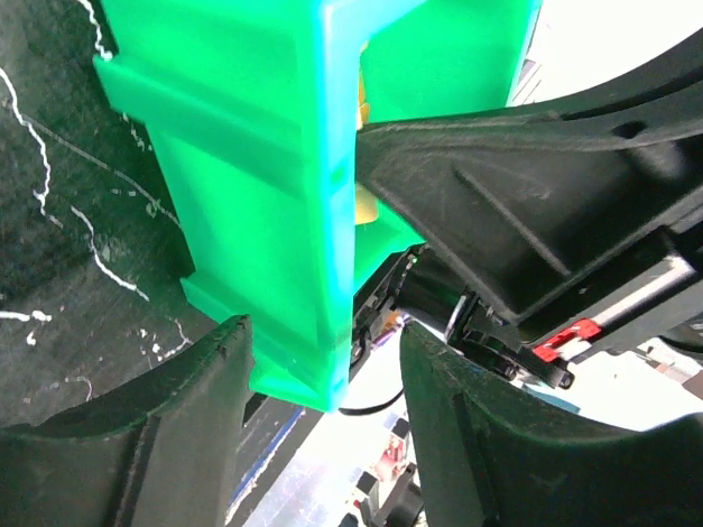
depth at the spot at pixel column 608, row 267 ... 0.14 metres
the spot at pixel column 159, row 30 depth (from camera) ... 0.11 metres
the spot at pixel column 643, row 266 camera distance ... 0.14 metres
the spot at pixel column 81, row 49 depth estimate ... 0.12 metres
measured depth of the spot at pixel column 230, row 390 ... 0.13 metres
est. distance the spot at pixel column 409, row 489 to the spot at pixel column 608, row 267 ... 0.99 metres
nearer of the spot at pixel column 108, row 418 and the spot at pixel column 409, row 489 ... The spot at pixel column 108, row 418
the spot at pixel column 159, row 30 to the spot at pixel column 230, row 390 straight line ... 0.09 metres
